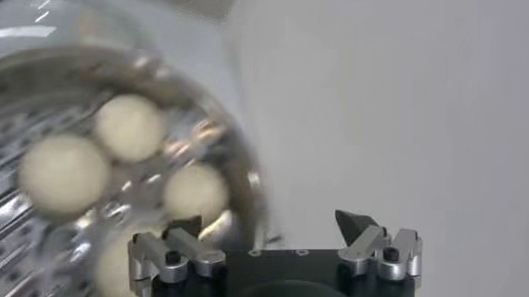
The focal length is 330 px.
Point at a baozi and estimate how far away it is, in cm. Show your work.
Position in the image: (64, 173)
Edge pixels: (40, 142), (88, 206)
Size in the image = sqrt((88 - 40)^2 + (206 - 142)^2) = 80 px
Physical size ≈ 7.4 cm
Depth = focal length * physical size / size in the image = 330 * 7.4 / 80 = 30.5 cm
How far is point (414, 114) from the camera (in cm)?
47.7
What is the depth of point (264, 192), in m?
0.383
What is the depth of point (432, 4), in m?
0.472
